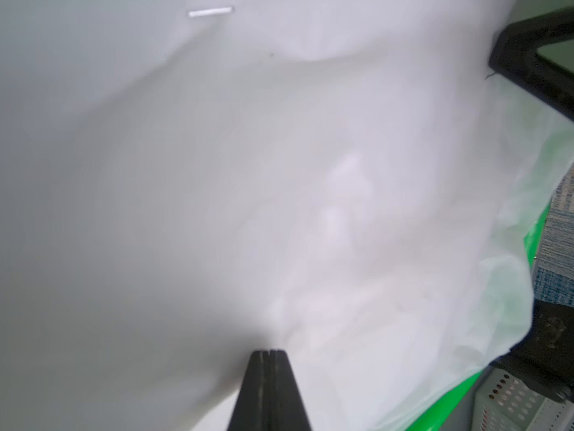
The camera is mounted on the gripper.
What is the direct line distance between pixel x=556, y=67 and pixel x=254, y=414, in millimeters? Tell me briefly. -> The straight-line distance between pixel x=556, y=67 and pixel x=254, y=414 is 161 mm.
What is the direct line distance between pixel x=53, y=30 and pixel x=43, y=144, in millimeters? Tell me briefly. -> The straight-line distance between pixel x=53, y=30 and pixel x=43, y=144 is 23 mm.
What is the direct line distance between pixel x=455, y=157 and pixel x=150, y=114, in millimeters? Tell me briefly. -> The straight-line distance between pixel x=455, y=157 and pixel x=150, y=114 is 127 mm.
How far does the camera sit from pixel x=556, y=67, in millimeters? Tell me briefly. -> Pixel x=556, y=67 appears at a camera distance of 114 mm.
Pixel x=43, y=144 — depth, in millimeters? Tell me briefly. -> Seen from the camera, pixel x=43, y=144 lies at a depth of 59 mm.
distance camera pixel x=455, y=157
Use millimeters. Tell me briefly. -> The estimated depth of pixel x=455, y=157 from the camera is 128 mm.
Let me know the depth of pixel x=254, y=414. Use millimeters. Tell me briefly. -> The distance from the camera to pixel x=254, y=414 is 65 mm.
